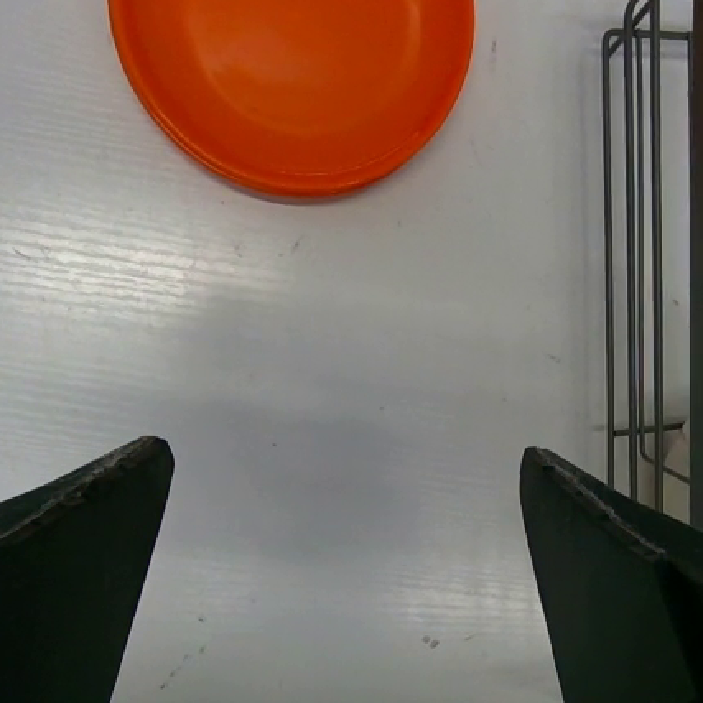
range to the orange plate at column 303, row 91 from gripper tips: 7.9 inches
